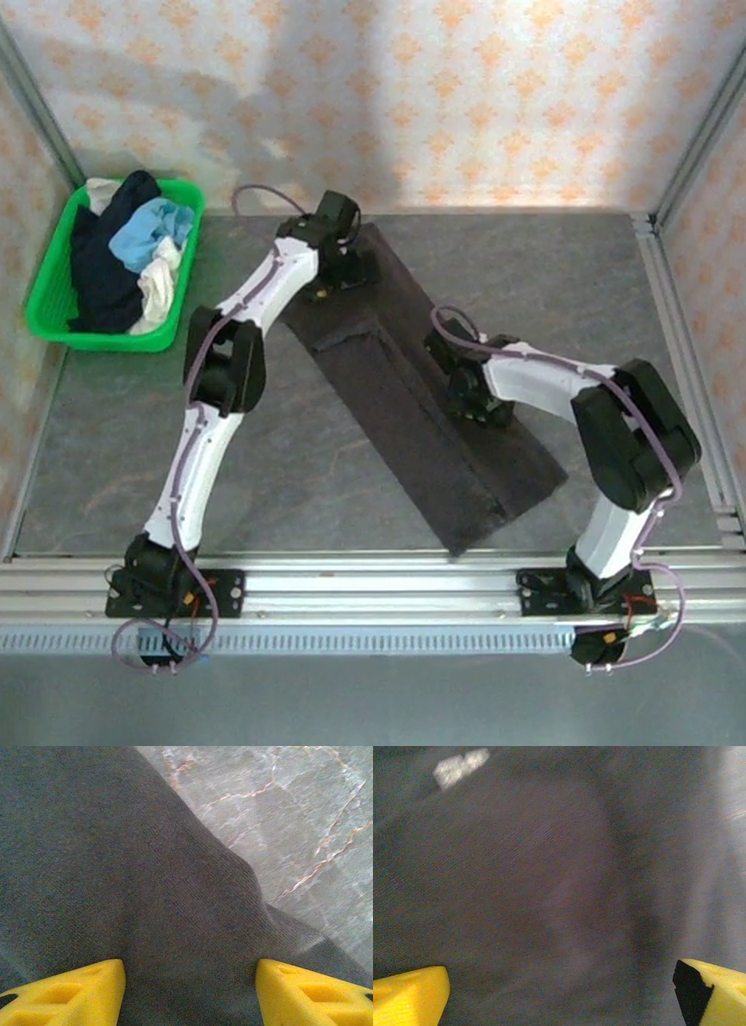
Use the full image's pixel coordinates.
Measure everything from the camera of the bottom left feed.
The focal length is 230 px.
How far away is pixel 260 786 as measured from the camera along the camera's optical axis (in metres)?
0.09

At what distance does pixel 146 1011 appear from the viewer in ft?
0.31

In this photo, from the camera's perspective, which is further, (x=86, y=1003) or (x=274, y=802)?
(x=274, y=802)

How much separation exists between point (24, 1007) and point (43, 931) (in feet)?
0.12

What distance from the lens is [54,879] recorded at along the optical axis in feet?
0.29

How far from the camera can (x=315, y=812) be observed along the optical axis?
0.10 metres

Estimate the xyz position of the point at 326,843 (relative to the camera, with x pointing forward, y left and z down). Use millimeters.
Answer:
(98, -60, -17)

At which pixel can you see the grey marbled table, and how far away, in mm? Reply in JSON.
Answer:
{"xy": [303, 816], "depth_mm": 95}

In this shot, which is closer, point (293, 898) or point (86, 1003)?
point (86, 1003)

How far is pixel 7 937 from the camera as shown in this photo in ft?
0.29

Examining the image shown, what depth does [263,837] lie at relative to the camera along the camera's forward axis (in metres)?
0.10

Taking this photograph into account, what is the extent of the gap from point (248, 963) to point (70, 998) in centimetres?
6.4

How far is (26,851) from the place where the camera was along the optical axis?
0.09 meters

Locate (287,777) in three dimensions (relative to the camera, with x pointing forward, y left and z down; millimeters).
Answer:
(92, -40, -44)

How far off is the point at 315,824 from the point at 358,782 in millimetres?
24

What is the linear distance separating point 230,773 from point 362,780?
2.22 inches

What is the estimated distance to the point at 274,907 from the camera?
96 millimetres
